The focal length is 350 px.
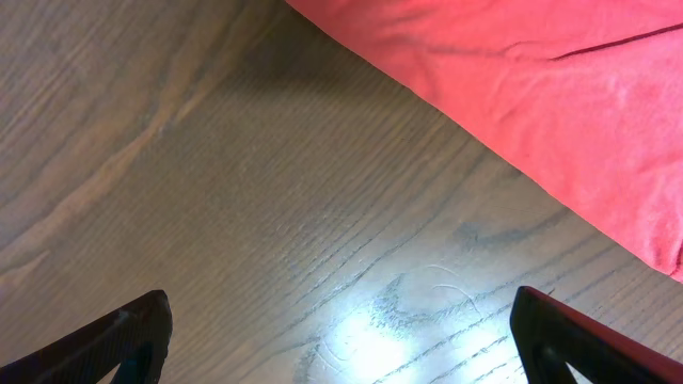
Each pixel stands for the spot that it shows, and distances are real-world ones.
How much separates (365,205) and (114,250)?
186 millimetres

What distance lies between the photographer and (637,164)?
0.211 m

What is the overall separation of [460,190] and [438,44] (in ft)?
0.305

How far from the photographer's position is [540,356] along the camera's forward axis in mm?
81

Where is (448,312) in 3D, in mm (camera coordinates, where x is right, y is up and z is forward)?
(75, -82, 233)

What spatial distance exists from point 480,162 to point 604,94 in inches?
3.26

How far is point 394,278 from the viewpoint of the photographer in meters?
0.234

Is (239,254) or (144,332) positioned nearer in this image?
(144,332)

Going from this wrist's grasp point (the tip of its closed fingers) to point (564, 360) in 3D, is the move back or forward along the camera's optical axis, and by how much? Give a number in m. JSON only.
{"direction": "back", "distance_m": 0.023}

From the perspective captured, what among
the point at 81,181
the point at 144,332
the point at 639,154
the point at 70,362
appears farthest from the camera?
the point at 81,181

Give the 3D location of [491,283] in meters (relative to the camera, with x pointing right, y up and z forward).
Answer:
(0.101, -0.061, 0.228)

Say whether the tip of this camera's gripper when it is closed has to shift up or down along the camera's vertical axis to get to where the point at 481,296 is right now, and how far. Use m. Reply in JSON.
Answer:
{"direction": "down", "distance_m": 0.036}

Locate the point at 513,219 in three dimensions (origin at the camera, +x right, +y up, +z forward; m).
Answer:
(0.113, -0.019, 0.223)

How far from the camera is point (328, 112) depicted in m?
0.227

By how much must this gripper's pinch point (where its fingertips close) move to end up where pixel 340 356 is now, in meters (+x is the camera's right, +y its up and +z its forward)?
(0.002, -0.083, 0.149)

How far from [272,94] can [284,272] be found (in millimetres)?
122

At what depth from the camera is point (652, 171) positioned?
0.210 metres

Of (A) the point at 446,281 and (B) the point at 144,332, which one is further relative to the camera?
(A) the point at 446,281

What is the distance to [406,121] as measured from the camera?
22.3 centimetres

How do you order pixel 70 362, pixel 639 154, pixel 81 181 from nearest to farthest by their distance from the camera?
pixel 70 362, pixel 639 154, pixel 81 181

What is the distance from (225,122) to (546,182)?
0.213m

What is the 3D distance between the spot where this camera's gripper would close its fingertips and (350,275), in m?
0.144

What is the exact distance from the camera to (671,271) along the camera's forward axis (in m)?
0.212

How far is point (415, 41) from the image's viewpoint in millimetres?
215

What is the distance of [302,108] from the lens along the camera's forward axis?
0.228 m

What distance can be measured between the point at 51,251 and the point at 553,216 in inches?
14.01

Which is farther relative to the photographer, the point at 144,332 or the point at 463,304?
the point at 463,304
